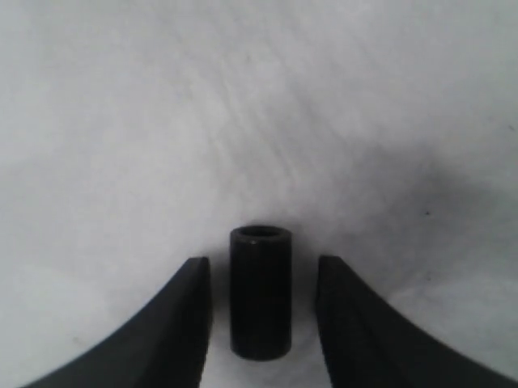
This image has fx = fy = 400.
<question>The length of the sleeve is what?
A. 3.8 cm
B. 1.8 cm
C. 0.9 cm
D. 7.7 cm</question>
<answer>A</answer>
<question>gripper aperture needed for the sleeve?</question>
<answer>1.7 cm.</answer>
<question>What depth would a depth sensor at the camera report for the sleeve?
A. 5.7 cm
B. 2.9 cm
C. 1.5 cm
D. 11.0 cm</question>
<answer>D</answer>
